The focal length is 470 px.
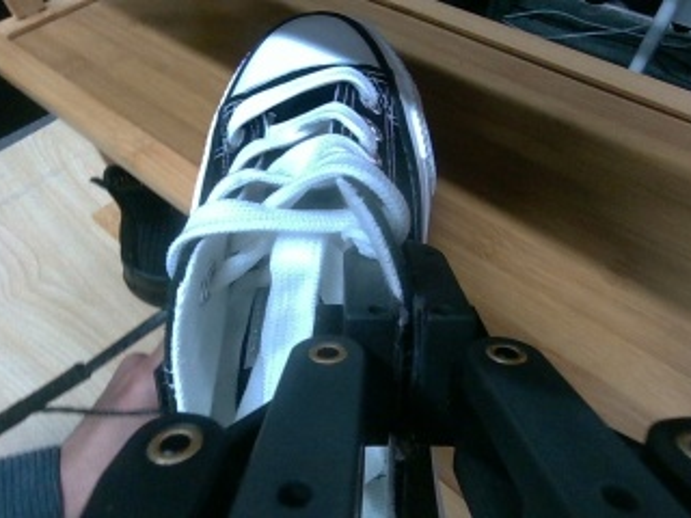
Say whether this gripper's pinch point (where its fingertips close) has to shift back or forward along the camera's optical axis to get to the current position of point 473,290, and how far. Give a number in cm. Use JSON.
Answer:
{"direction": "forward", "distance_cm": 7.8}

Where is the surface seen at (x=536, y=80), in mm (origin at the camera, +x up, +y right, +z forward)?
(103, 110, 270)

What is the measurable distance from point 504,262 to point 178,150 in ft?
0.553

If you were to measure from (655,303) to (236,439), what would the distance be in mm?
183

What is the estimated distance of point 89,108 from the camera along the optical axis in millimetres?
258

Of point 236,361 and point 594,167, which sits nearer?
point 236,361

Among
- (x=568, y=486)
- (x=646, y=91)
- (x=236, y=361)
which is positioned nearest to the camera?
(x=568, y=486)

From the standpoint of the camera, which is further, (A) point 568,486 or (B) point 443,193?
(B) point 443,193

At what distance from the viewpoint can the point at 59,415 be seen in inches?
13.79

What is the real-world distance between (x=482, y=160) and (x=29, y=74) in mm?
271

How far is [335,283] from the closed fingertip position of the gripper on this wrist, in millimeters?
11

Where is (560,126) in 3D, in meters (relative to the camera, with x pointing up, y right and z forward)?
(0.070, 0.113, 0.247)

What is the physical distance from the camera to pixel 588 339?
6.94 inches

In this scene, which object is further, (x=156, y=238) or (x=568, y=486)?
(x=156, y=238)

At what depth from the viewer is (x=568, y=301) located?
186 mm

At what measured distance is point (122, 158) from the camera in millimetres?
238

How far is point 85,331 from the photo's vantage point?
39.1cm

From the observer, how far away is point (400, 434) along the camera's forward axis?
0.085 m

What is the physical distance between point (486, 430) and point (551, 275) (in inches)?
5.72

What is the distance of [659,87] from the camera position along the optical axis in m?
0.258

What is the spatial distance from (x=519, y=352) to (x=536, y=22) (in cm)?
197.1

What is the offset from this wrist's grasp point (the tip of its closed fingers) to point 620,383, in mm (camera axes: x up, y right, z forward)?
(-38, 90, 54)

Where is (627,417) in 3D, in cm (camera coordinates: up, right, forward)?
(-5.4, 9.6, 15.9)

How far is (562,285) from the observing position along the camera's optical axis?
0.191 m

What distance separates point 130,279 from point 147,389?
0.425 ft

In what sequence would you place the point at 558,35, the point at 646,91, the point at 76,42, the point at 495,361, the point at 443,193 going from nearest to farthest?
the point at 495,361, the point at 443,193, the point at 646,91, the point at 76,42, the point at 558,35

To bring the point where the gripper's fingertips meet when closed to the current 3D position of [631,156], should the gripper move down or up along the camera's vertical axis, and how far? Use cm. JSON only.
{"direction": "up", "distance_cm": 5.7}
